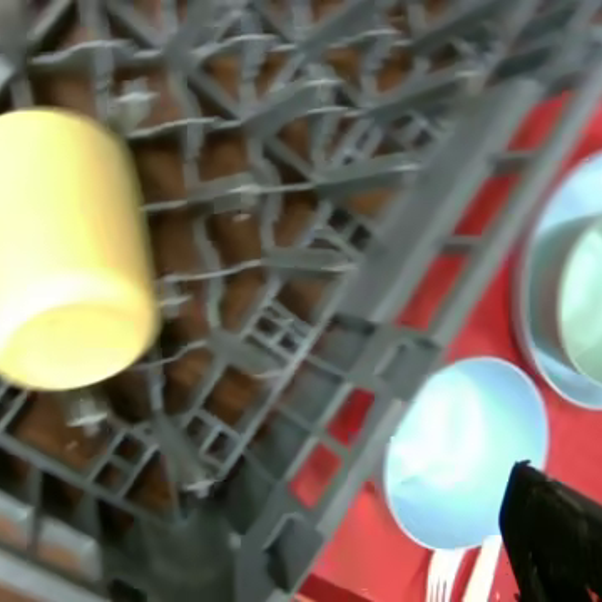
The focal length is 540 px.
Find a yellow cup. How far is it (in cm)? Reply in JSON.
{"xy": [37, 181], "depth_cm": 17.8}
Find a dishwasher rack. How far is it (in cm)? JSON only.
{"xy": [372, 141], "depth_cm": 31.0}
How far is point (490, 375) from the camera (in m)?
0.33
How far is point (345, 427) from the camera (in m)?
0.26
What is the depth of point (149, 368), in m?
0.28
